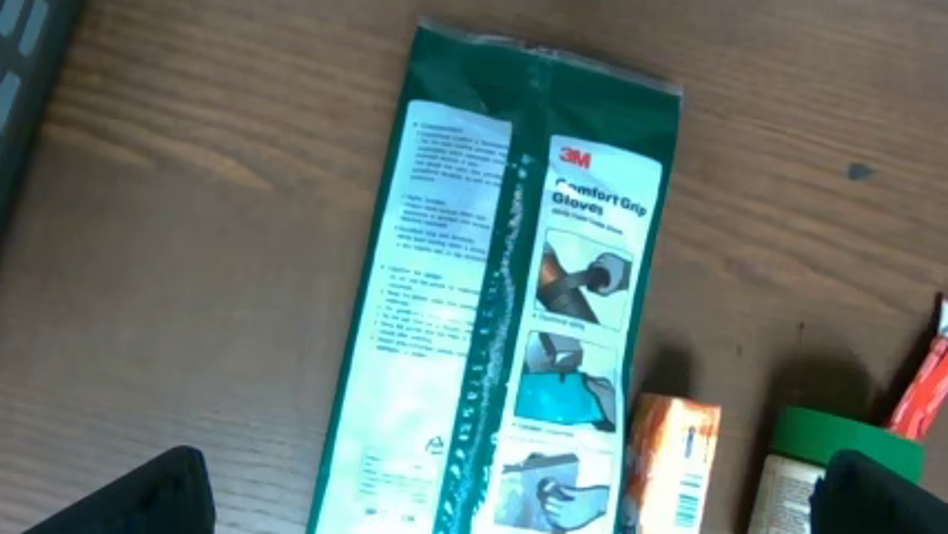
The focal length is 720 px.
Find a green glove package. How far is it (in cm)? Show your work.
Pixel: (461, 530)
Edges: (353, 325), (628, 376)
Span in the image = √((628 − 353)² + (376 − 325)²) = 280 px
True span ≈ 13.1 cm
Distance from the camera = focal length × true span ÷ span in the image = 720 × 13.1 ÷ 280 = 33.7 cm
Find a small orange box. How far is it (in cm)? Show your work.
Pixel: (672, 444)
Edges: (628, 477), (704, 492)
Span in the image = √((704 − 628)² + (492 − 477)²) = 77 px
True span ≈ 3.4 cm
Distance from the camera = focal length × true span ÷ span in the image = 720 × 3.4 ÷ 77 = 31.8 cm
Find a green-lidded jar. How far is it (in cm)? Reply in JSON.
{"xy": [816, 433], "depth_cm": 34.7}
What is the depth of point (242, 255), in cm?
35.9
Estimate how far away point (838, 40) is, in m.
0.423
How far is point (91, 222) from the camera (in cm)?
35.2
